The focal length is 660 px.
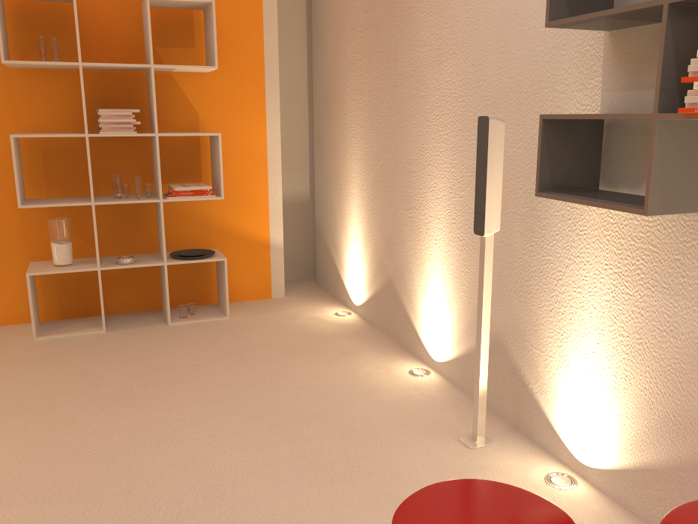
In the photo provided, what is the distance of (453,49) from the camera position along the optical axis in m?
3.08

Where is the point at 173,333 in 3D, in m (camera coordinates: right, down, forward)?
(-1.09, 0.44, 4.16)

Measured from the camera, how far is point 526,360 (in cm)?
273

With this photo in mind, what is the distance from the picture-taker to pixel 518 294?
2750 mm

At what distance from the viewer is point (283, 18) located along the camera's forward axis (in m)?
5.07

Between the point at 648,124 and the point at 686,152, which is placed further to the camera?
the point at 648,124

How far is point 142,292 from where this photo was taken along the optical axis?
15.1 feet

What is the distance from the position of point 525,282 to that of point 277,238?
8.24 feet

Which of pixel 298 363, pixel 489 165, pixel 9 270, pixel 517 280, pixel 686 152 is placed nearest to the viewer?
pixel 686 152

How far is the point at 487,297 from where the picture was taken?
8.54 feet

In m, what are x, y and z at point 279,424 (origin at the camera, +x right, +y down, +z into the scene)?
(-0.30, 0.71, 2.91)

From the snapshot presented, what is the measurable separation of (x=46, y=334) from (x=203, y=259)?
1041mm

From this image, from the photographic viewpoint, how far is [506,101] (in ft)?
8.95

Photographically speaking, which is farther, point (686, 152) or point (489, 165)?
point (489, 165)

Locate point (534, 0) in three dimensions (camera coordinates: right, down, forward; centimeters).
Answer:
(70, -99, 251)

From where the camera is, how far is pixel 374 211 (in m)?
4.12

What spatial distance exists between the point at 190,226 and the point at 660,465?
11.2 ft

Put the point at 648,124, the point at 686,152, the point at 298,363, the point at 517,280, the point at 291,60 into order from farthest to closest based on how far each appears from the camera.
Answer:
the point at 291,60, the point at 298,363, the point at 517,280, the point at 648,124, the point at 686,152

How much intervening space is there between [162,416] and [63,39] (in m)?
2.52

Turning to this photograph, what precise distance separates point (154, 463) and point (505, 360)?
151 centimetres

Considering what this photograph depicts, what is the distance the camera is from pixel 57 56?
3.86 metres

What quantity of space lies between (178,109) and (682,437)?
3606 millimetres

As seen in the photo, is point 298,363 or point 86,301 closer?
point 298,363
